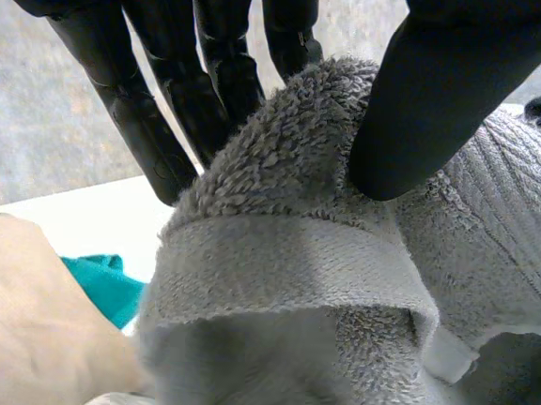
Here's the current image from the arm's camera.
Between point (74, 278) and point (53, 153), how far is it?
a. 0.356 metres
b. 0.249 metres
a. 0.356 metres

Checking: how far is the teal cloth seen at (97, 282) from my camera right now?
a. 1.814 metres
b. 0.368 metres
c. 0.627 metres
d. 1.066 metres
b. 0.368 metres

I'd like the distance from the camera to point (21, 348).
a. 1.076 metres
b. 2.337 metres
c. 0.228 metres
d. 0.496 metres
c. 0.228 metres

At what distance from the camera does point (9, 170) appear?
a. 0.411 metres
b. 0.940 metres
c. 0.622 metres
c. 0.622 metres

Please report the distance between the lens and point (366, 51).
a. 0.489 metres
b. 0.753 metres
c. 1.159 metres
b. 0.753 metres

